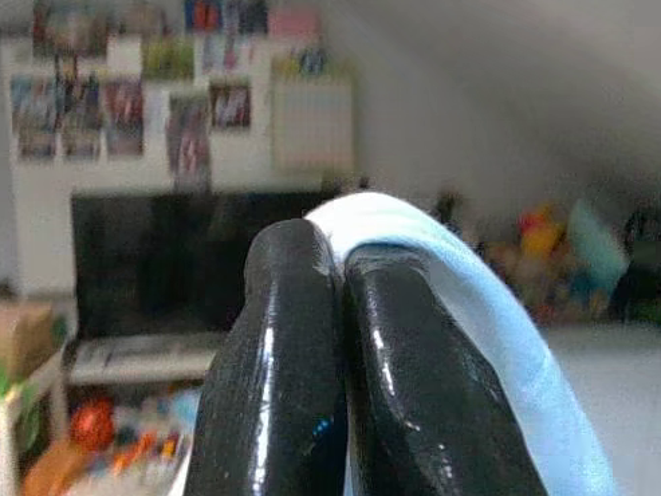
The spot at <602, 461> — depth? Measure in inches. ~4.0in
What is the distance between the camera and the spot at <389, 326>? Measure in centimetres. ~6.8cm
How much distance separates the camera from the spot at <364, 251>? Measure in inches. ~3.4in
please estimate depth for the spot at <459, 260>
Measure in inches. ~3.6in
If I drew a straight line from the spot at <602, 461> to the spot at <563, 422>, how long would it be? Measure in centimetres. ~1.3cm
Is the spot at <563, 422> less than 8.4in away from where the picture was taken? yes
